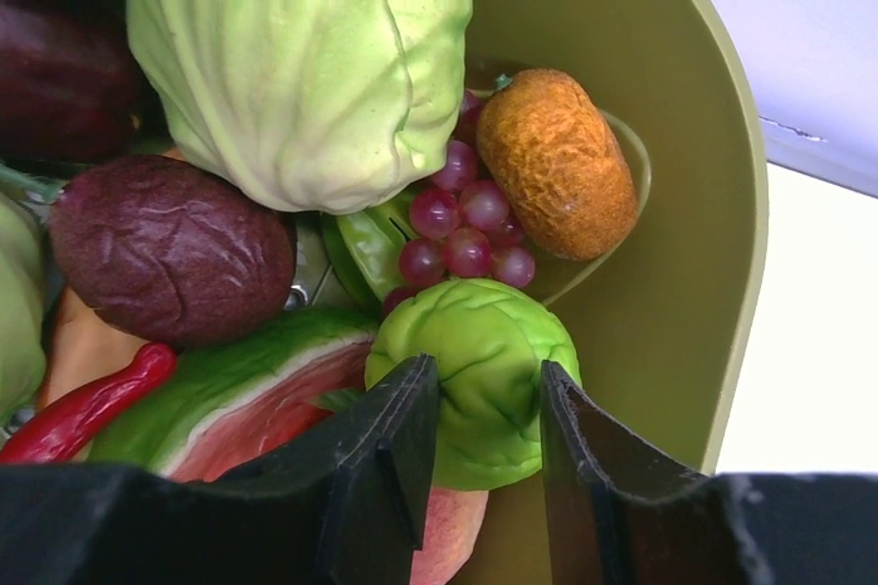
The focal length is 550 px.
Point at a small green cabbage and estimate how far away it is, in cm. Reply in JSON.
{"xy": [310, 87], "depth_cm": 13.0}
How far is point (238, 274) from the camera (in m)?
0.156
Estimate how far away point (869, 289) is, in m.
0.548
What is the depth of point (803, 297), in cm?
48.5
